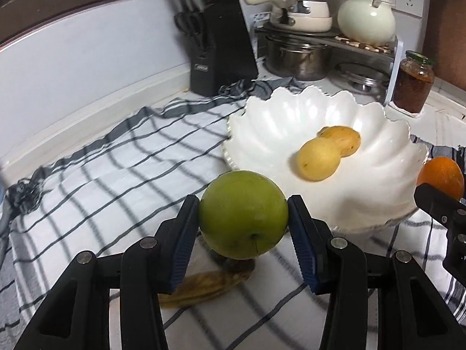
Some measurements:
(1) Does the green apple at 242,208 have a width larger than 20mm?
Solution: yes
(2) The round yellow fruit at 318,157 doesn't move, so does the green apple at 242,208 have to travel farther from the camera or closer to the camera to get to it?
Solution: farther
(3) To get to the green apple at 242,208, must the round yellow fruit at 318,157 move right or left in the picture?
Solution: left
